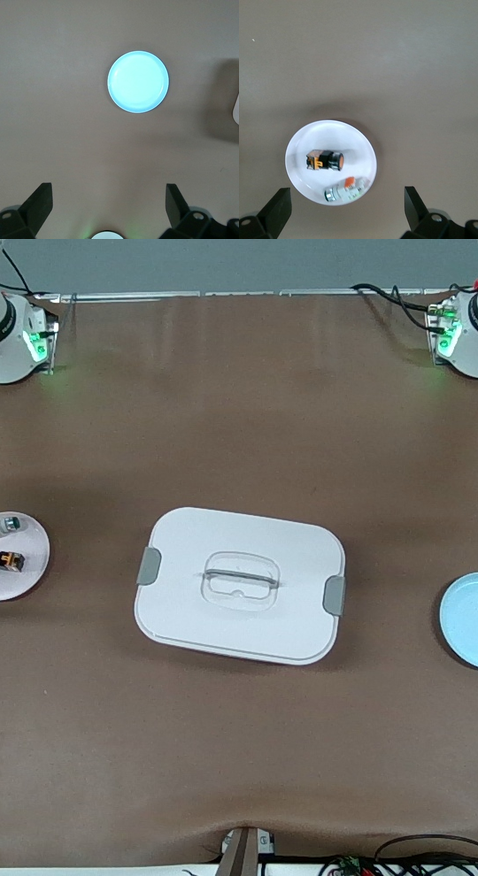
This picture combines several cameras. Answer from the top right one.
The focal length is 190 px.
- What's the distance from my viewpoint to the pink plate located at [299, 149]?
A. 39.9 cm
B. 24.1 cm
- A. 39.9 cm
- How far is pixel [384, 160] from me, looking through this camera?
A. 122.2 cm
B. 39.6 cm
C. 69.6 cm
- B. 39.6 cm
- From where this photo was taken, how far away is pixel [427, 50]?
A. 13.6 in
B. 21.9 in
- A. 13.6 in
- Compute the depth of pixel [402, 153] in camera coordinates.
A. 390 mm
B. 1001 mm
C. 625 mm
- A. 390 mm
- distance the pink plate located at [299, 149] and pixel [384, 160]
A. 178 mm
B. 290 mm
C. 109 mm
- A. 178 mm
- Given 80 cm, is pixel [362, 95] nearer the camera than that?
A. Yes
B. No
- A. Yes
